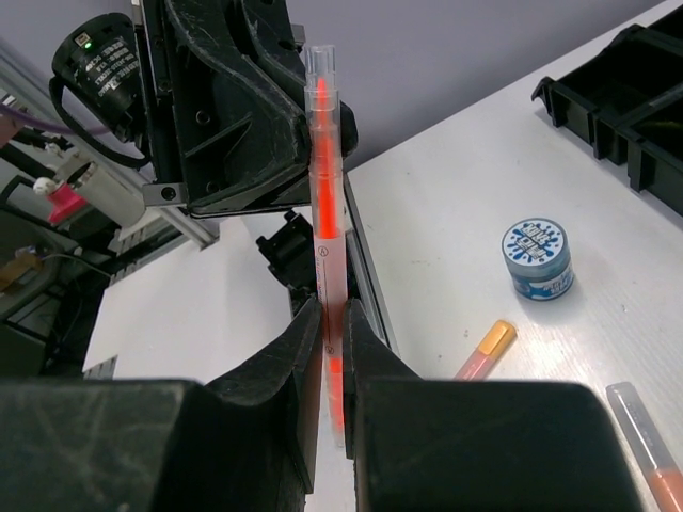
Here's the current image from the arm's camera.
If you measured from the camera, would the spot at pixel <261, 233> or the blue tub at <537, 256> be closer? blue tub at <537, 256>
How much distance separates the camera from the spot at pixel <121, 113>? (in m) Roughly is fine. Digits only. 0.23
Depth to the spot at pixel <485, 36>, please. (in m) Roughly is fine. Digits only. 0.68
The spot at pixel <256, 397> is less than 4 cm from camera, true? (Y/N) N
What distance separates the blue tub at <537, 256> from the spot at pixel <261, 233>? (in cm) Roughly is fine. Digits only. 50
